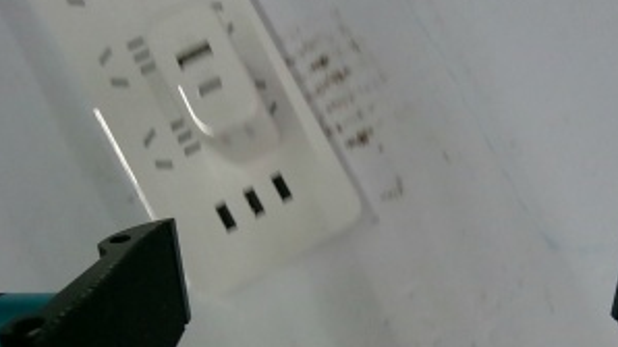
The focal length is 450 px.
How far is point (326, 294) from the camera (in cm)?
23.1
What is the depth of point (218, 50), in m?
0.21
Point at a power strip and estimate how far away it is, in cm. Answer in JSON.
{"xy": [218, 142], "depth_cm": 20.2}
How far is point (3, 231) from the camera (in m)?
0.22
